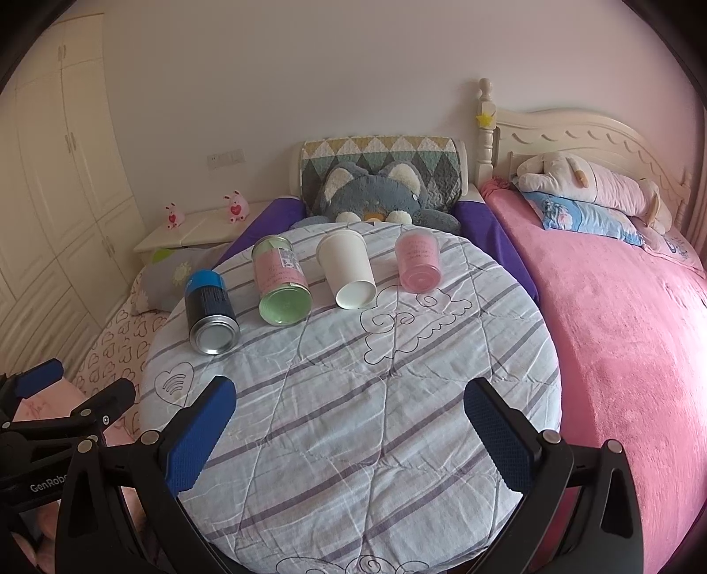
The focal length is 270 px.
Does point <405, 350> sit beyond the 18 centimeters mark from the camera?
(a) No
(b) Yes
b

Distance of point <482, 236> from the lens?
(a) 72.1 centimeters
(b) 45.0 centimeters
a

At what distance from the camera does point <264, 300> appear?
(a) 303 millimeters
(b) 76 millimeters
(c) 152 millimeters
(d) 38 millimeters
a

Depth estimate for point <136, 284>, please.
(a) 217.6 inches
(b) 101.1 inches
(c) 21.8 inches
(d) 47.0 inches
d

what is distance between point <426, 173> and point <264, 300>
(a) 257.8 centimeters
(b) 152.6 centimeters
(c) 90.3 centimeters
c

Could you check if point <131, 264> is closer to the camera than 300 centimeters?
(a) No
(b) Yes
b

